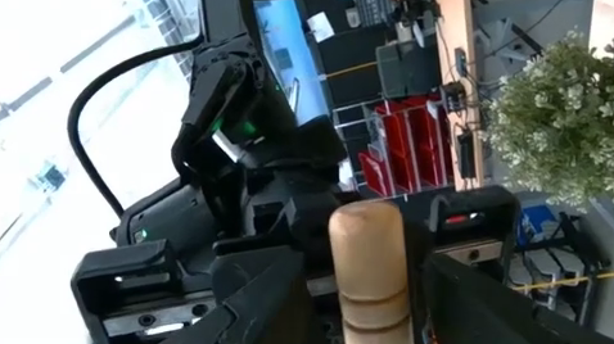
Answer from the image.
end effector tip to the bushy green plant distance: 15.8 in
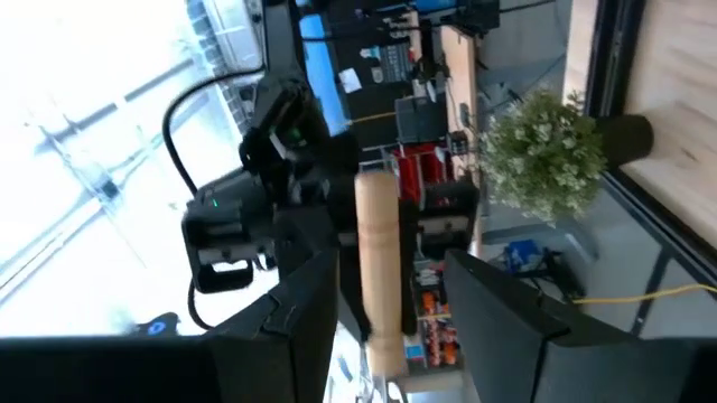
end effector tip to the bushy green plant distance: 17.0 in
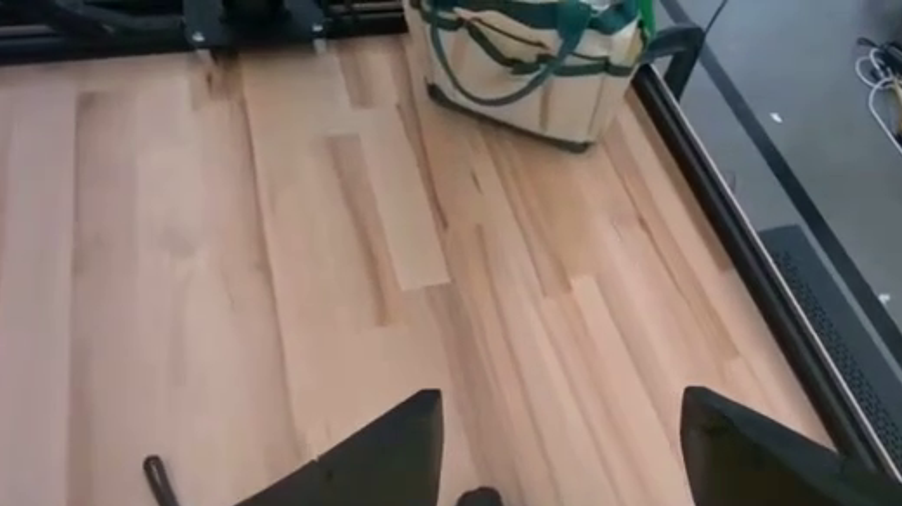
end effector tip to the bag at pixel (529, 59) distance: 16.0 in
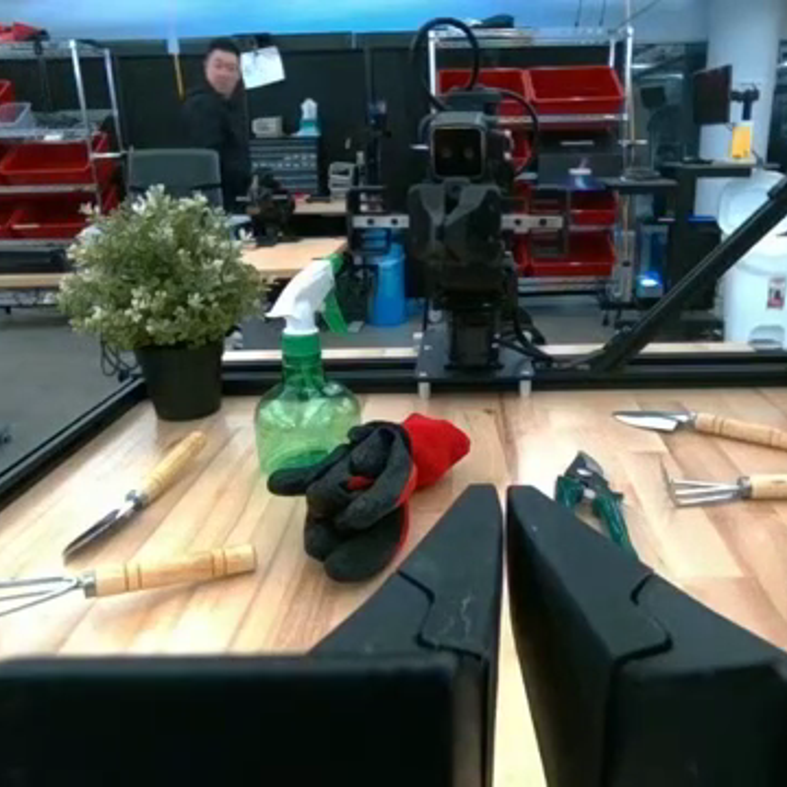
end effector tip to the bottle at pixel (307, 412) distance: 16.8 in
